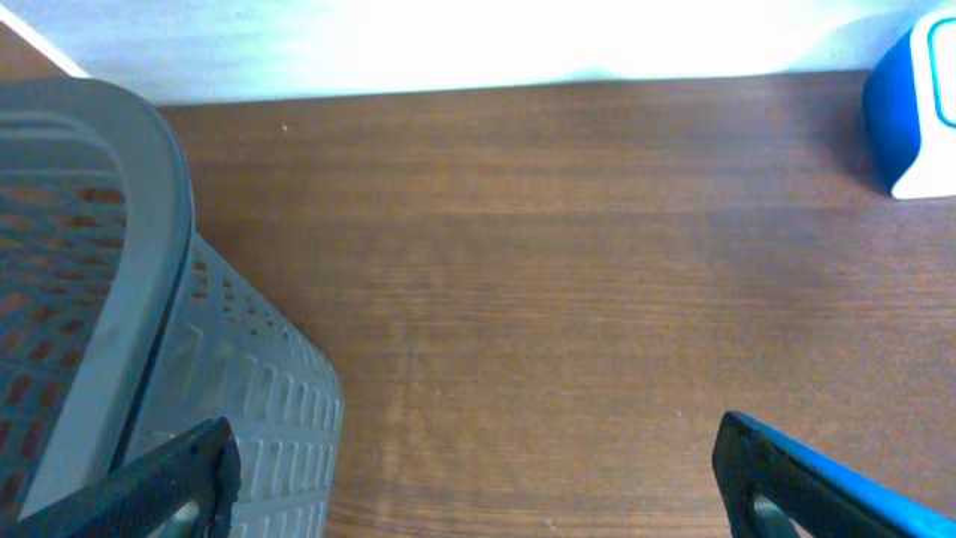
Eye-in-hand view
Input: How far are the tips of the gripper jaws from the grey perforated basket at pixel [147, 344] (centimeters)? Answer in JSON.
Output: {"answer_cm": 10.6}
